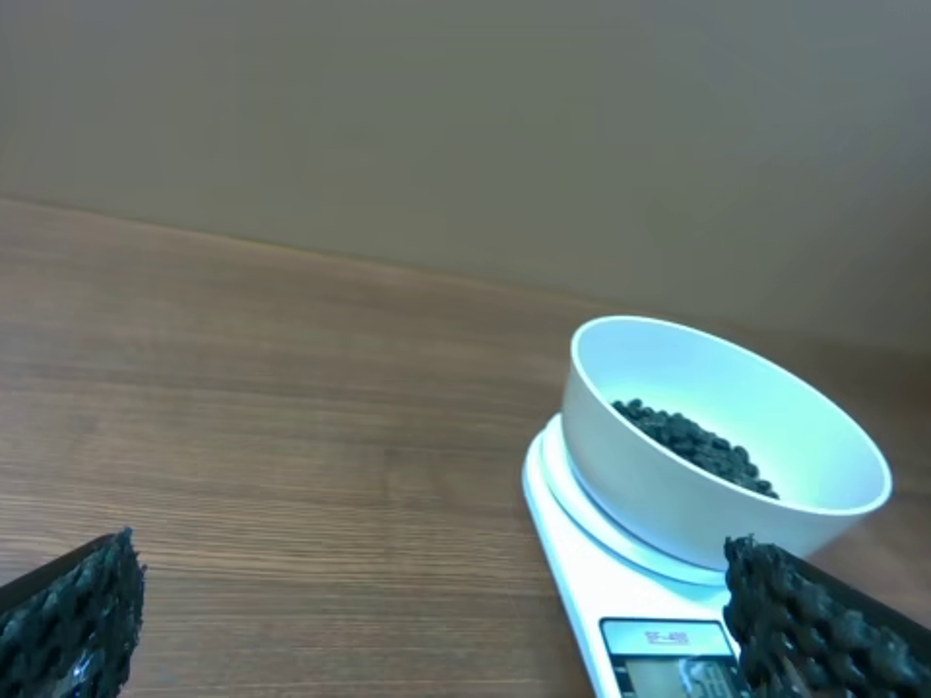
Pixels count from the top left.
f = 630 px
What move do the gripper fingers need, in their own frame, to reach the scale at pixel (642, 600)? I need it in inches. Along the gripper's own axes, the scale is offset from the fingertips by 3.7 in right, 6.6 in down and 5.8 in forward.
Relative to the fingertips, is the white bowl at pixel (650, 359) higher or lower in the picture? In the picture, the white bowl at pixel (650, 359) appears higher than the fingertips.
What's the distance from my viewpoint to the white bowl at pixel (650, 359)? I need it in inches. The depth of the white bowl is 15.6 in.
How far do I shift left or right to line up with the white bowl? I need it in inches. Lining my fingers up with the white bowl takes a sideways move of 5.0 in right.
